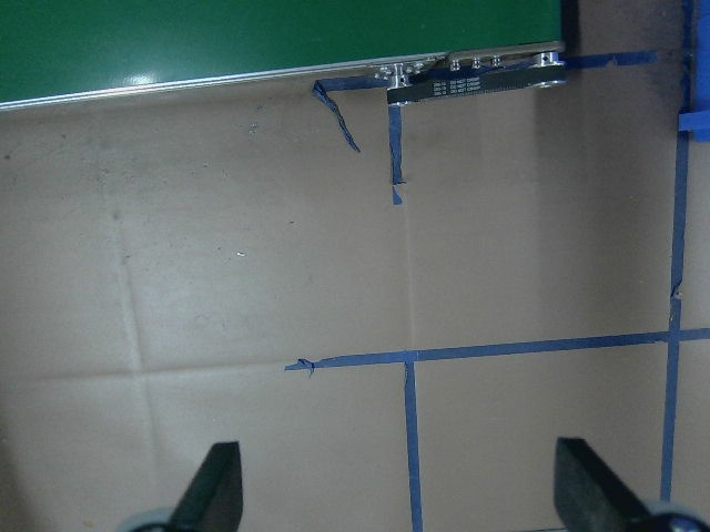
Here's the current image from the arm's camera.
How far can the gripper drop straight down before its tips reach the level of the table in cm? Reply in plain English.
To bring its tips level with the table, the hand must descend 30.0 centimetres.
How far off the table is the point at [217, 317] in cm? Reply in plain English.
The point at [217, 317] is 0.0 centimetres above the table.
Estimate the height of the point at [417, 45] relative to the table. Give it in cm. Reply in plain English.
Measured up from the table, the point at [417, 45] is at 7.2 centimetres.
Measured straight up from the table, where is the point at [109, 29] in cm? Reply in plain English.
The point at [109, 29] is 7.0 centimetres above the table.
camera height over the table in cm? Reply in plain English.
The camera is 44.4 centimetres above the table.
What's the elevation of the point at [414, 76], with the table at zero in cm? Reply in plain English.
The point at [414, 76] is 4.3 centimetres above the table.
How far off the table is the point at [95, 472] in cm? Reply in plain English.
Relative to the table, the height of the point at [95, 472] is 0.0 centimetres.
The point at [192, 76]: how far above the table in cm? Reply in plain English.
Measured up from the table, the point at [192, 76] is at 7.2 centimetres.
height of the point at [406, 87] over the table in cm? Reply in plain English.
Measured up from the table, the point at [406, 87] is at 4.8 centimetres.
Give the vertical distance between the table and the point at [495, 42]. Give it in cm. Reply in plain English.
The point at [495, 42] is 7.3 centimetres above the table.
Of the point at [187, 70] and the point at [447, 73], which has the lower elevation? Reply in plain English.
Of the point at [187, 70] and the point at [447, 73], the point at [447, 73] is lower.
